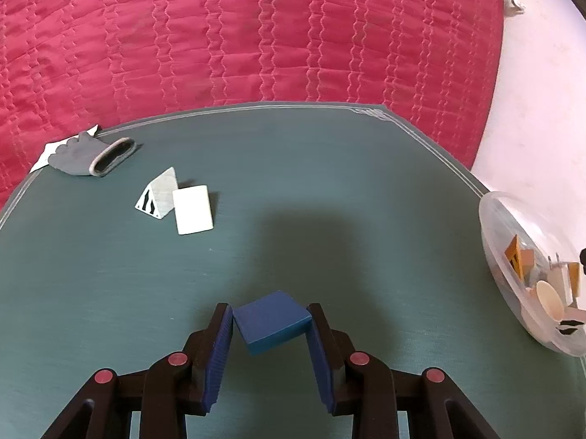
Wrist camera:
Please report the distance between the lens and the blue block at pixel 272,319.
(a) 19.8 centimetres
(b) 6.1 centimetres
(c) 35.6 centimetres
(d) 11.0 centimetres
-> (d) 11.0 centimetres
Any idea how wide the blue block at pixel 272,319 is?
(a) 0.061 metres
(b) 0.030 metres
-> (b) 0.030 metres
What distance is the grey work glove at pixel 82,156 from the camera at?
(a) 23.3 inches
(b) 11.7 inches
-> (b) 11.7 inches
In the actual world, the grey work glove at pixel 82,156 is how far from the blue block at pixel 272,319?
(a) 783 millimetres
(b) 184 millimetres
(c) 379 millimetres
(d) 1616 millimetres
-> (c) 379 millimetres
